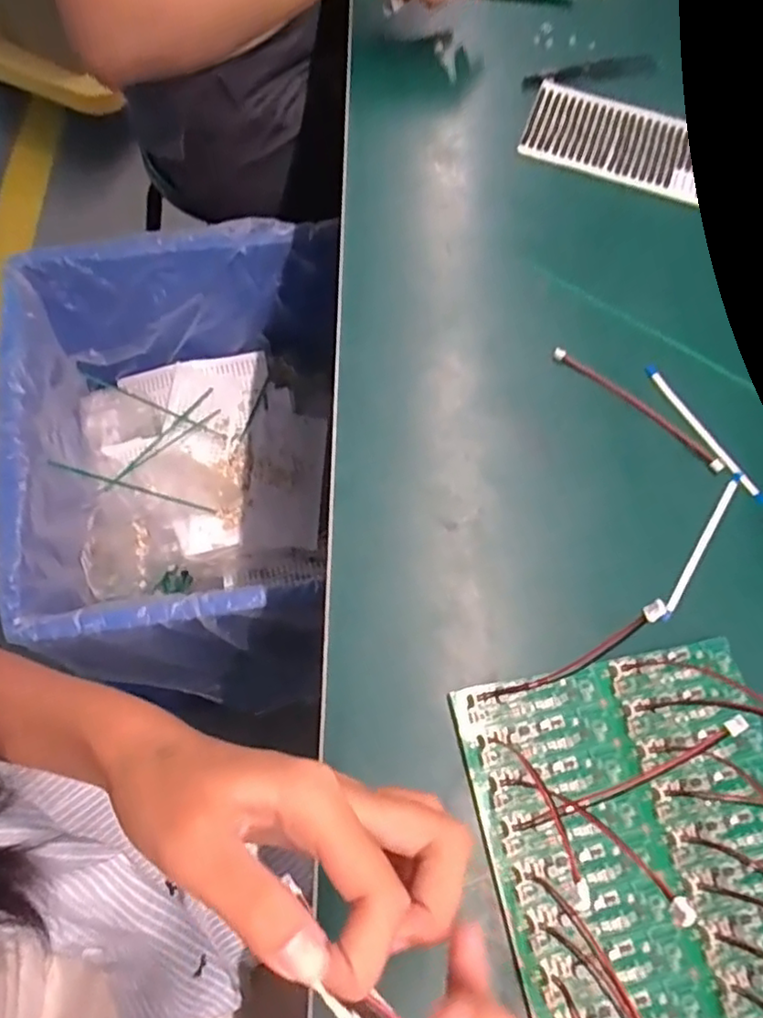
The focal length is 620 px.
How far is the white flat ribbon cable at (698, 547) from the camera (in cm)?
39.1
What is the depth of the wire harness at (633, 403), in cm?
41.8
